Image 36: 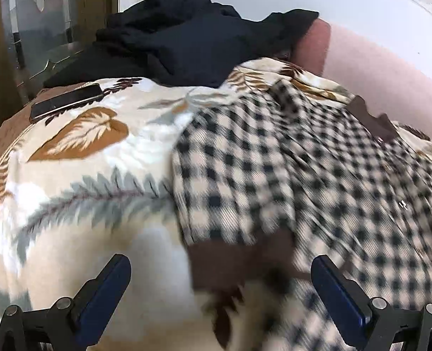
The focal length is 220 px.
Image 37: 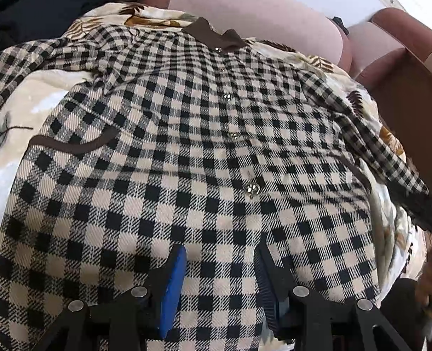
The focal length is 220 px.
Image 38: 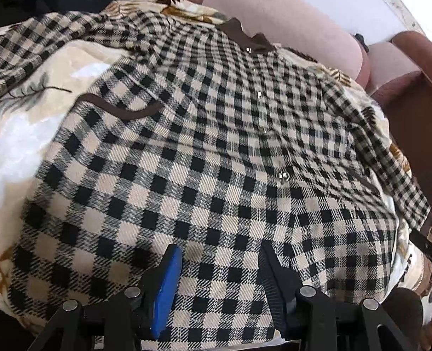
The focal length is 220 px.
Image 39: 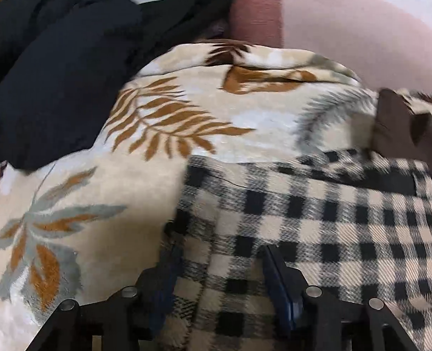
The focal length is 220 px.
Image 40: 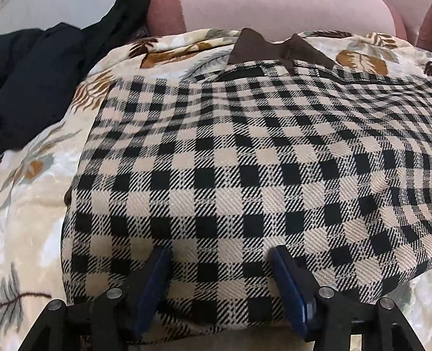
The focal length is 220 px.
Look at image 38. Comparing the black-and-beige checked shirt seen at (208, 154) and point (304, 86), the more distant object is point (304, 86).
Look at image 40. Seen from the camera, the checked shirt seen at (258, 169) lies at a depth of 12.6 centimeters.
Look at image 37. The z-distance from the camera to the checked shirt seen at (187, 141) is 24.1 centimeters.
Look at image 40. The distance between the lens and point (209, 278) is 10.5 centimeters.
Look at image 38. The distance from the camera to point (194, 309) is 14.5 centimeters.
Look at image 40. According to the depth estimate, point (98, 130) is 18.0 centimeters from the camera.
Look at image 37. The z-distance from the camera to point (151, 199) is 17.0 centimeters.
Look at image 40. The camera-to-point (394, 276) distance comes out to 8.6 centimeters.
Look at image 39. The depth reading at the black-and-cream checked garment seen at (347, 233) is 11.4 centimeters.
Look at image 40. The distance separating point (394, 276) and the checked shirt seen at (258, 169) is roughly 10.8 centimeters.
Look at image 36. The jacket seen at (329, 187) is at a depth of 23.3 centimeters.
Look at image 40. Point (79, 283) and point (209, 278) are 7.5 centimeters apart.
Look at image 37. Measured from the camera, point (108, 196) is 15.6 centimeters away.
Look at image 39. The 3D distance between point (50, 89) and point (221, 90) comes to 20.0 centimeters.
